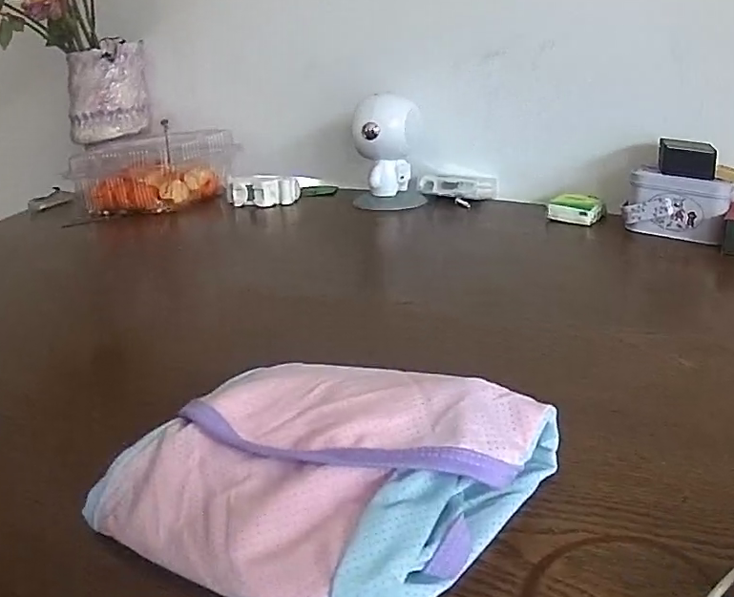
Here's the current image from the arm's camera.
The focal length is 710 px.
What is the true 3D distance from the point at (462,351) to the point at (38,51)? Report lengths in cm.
123.6 centimetres

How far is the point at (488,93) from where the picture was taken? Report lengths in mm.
811 millimetres

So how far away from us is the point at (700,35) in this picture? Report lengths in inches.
26.0 inches

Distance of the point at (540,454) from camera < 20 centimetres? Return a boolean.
false

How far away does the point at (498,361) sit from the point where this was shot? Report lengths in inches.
16.7 inches

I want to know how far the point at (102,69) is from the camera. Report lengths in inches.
39.1 inches

